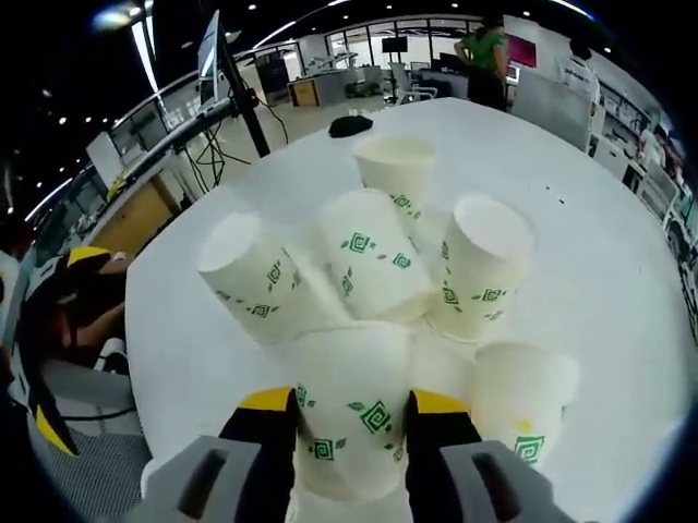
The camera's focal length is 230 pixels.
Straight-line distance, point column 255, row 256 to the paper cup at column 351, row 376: 8.4 cm.
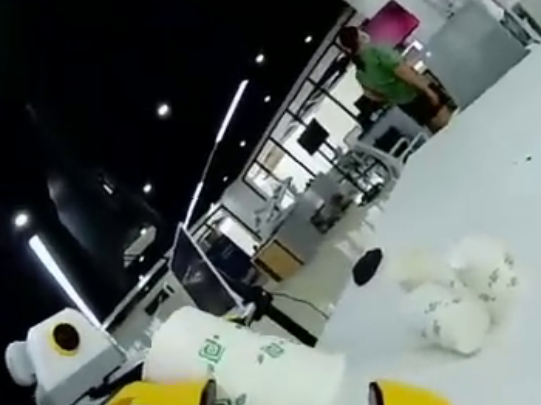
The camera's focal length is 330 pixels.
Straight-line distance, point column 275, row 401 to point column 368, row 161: 523.0 cm.
